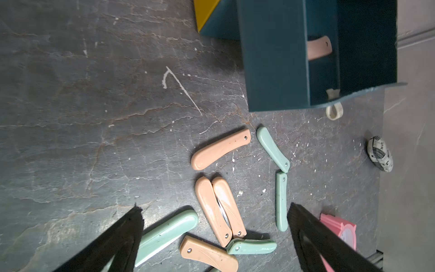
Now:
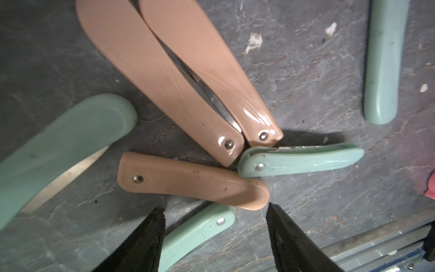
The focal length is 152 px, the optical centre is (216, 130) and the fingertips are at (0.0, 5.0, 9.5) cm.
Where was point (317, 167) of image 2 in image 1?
[259, 251]
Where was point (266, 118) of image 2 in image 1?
[241, 225]
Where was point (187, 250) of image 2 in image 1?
out of view
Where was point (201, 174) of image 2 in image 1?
[213, 250]
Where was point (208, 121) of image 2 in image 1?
[222, 224]
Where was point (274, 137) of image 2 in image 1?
[243, 234]
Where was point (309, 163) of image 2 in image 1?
[255, 249]
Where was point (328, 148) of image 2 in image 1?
[263, 241]
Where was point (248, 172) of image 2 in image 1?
[232, 251]
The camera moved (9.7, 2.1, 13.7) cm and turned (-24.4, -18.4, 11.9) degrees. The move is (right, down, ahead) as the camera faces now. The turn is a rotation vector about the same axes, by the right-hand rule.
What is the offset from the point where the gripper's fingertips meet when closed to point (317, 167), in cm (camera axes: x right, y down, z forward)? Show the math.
Match in image 1: (259, 251)
Lens distortion: small
Without the rotation = (259, 251) rotated by (24.4, 18.4, -11.9) degrees = (321, 164)
Disparity in x = 321 − 317 = 4 px, too small to triangulate
Estimated depth ≈ 10.8 cm
Right of the camera = (x − centre x) × depth / focal length = (317 − 216) × 10.8 / 152 = 7.2 cm
Down from the camera = (y − centre y) × depth / focal length = (167 − 130) × 10.8 / 152 = 2.6 cm
From the fingertips = (right, down, depth) − fingertips = (7.2, 2.6, 10.8) − (0.0, 5.0, 9.5) = (7.2, -2.4, 1.3) cm
Would the fingertips close on that exact spot? no
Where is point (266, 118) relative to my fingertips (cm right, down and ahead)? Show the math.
Match in image 1: (241, 225)
Lens distortion: small
Without the rotation = (241, 225) rotated by (24.4, 18.4, -11.9) degrees = (301, 145)
Disparity in x = 301 − 266 = 35 px
Pixels from centre = 301 − 216 = 85 px
Depth = (focal length × move right − pixels from centre × move ahead) / disparity = (152 × 9.7 − 85 × 13.7) / 35 = (1474.4 − 1164.5) / 35 = 309.9 / 35 = 8.9 cm
Right of the camera = (x − centre x) × depth / focal length = (266 − 216) × 8.9 / 152 = 2.9 cm
Down from the camera = (y − centre y) × depth / focal length = (118 − 130) × 8.9 / 152 = -0.7 cm
From the fingertips = (right, down, depth) − fingertips = (2.9, -0.7, 8.9) − (0.0, 5.0, 9.5) = (2.9, -5.7, -0.6) cm
Would the fingertips close on that exact spot? no
